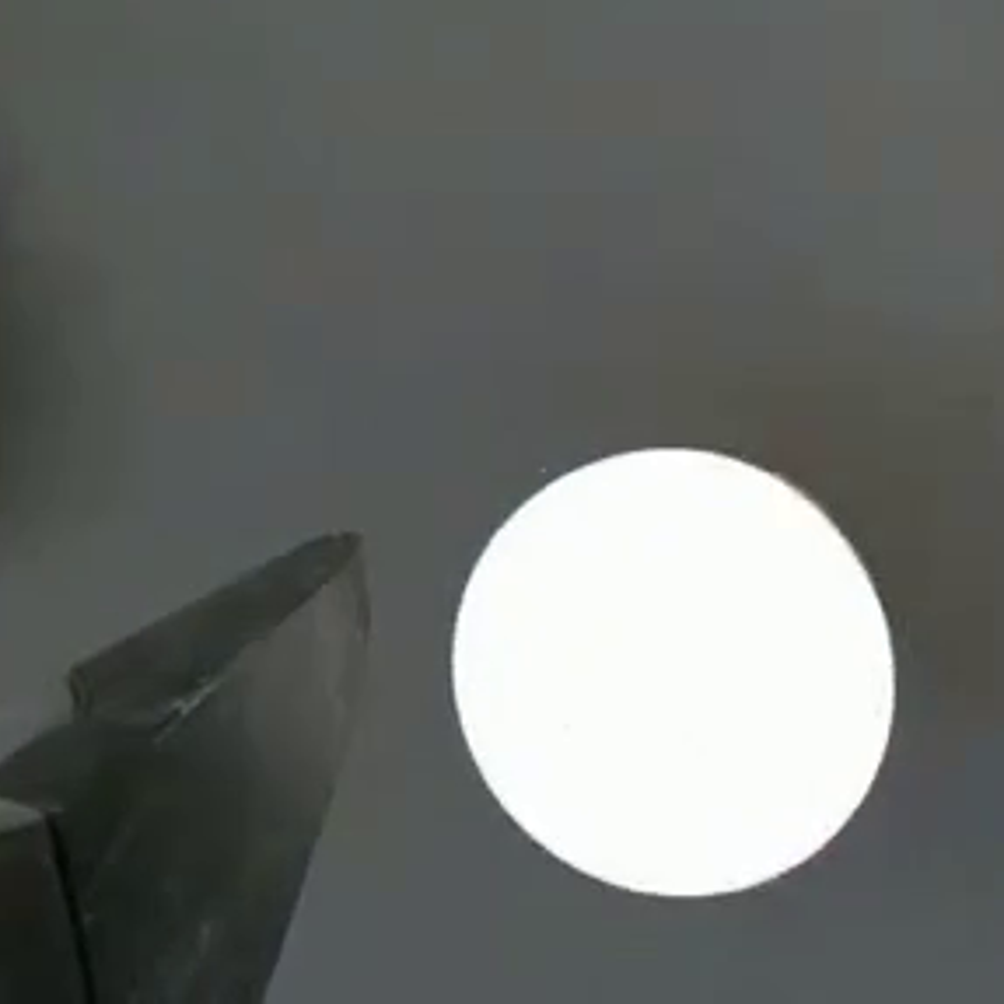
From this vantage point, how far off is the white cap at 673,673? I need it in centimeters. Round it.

12 centimeters

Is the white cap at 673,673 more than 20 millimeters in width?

yes

